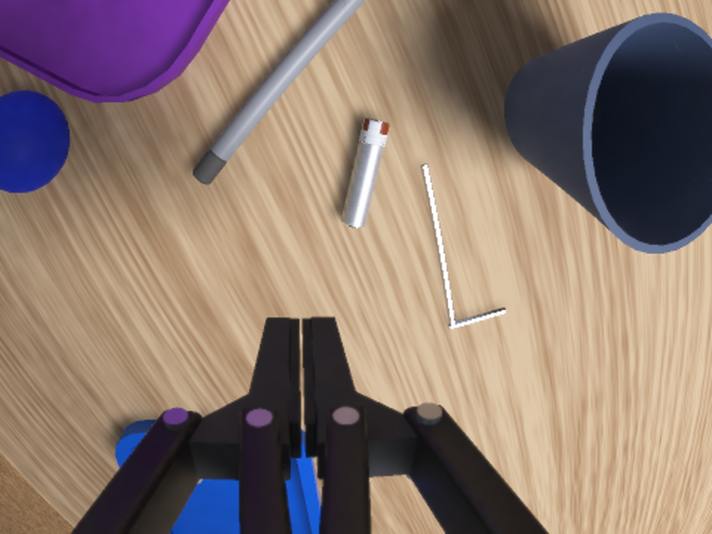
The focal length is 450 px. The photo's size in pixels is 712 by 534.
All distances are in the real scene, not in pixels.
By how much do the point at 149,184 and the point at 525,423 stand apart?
0.25 meters

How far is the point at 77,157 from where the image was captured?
167 millimetres

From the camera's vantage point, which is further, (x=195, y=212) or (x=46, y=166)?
(x=195, y=212)

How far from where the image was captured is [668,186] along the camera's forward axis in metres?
0.14

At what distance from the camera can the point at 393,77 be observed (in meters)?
0.17

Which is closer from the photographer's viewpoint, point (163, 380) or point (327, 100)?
point (327, 100)

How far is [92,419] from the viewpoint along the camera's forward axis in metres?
0.22

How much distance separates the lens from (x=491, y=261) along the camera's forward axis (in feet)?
0.68

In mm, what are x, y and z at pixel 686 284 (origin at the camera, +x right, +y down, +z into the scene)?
(207, 10, 231)

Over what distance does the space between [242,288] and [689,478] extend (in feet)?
1.45

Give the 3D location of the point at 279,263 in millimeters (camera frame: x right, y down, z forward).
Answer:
(-34, -2, 197)

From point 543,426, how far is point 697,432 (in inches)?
7.32

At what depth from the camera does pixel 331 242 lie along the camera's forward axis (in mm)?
196

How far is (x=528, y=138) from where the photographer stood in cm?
15.8

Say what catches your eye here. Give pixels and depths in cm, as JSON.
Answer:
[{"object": "hex key", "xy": [444, 260], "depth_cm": 20.2}, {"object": "ball", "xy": [21, 141], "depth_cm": 12.6}, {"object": "battery", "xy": [365, 172], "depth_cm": 17.6}, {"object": "pen", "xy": [273, 88], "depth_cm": 16.0}, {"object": "cup", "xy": [638, 128], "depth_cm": 16.2}]

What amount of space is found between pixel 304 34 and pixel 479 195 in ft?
0.33

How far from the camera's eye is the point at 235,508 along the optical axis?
9.98 inches
